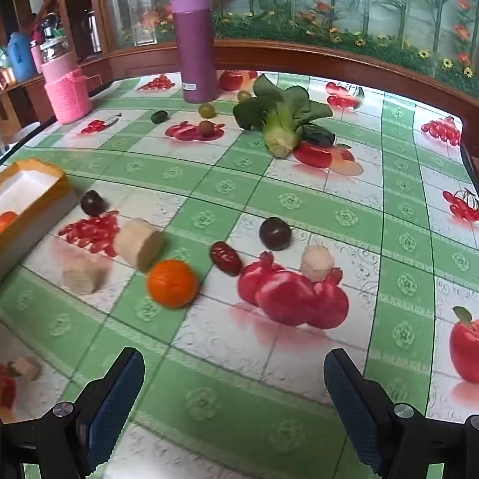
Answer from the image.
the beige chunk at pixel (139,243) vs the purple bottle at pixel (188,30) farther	The purple bottle.
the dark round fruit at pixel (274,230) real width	2.7 cm.
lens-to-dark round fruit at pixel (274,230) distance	22.8 cm.
